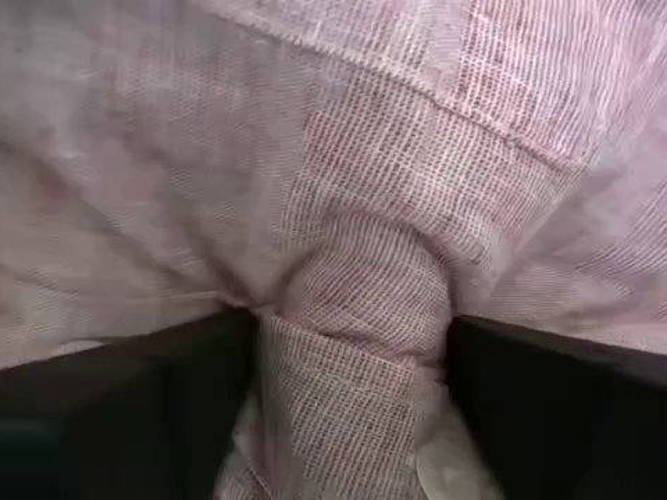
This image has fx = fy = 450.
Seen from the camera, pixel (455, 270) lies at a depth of 9 cm.
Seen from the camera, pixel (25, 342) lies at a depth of 9 cm.
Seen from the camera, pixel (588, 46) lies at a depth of 9 cm.
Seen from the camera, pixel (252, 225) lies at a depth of 9 cm.
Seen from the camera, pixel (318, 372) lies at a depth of 9 cm.
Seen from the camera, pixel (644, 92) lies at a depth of 10 cm.
